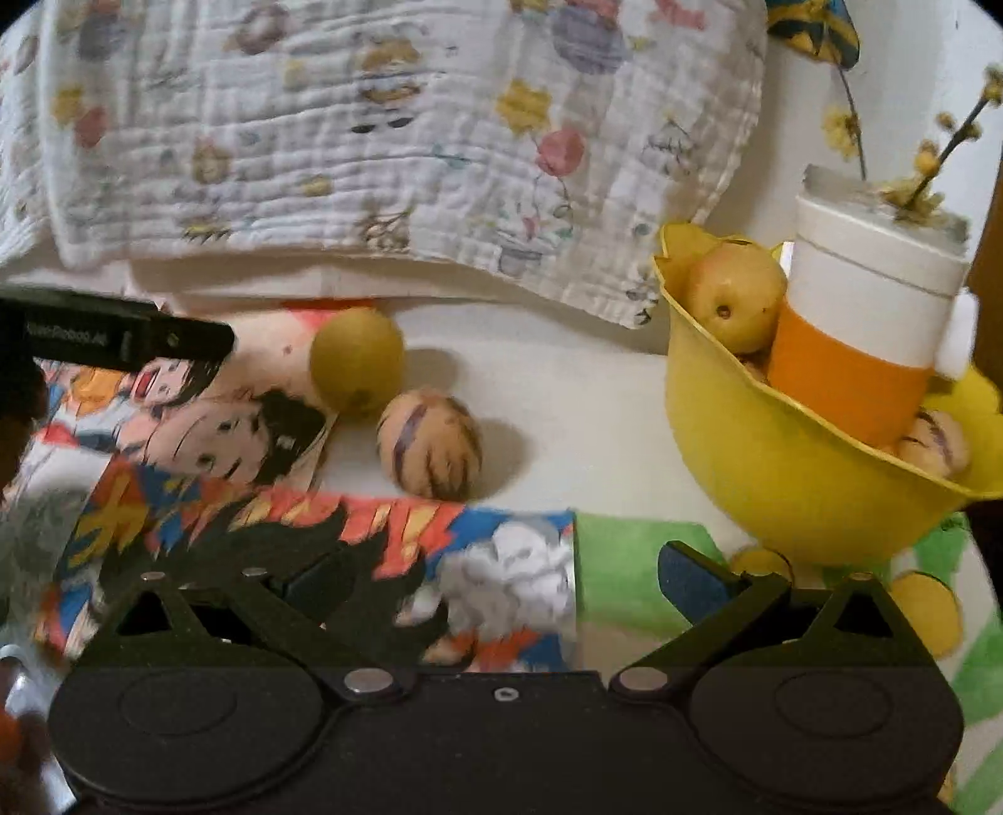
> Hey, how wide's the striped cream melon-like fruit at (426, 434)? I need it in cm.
4.5 centimetres
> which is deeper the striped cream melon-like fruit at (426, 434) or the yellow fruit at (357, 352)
The yellow fruit
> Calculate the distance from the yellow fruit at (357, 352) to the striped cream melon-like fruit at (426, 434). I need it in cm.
6.9 centimetres
